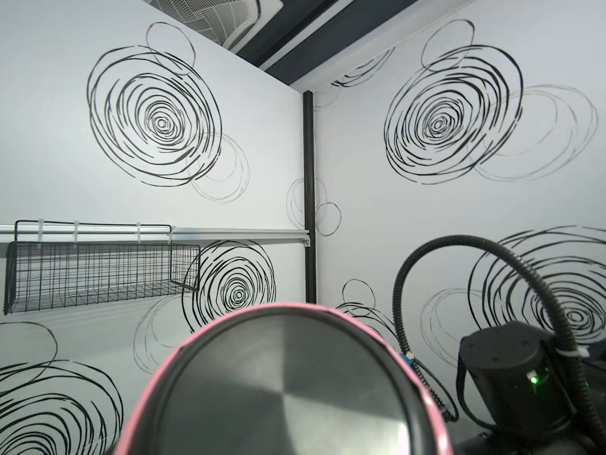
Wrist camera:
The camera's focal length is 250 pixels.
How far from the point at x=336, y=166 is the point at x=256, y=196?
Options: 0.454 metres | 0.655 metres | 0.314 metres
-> 0.314 metres
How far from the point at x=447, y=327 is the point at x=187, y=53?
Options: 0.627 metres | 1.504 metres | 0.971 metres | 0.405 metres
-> 0.971 metres
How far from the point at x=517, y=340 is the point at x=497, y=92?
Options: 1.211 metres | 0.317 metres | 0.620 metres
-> 0.620 metres
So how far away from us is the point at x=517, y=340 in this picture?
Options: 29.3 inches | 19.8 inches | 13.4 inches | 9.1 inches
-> 9.1 inches
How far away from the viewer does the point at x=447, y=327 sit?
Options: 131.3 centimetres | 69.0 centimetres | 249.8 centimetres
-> 69.0 centimetres
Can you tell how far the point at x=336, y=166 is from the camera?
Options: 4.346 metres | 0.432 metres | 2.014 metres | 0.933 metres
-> 0.933 metres
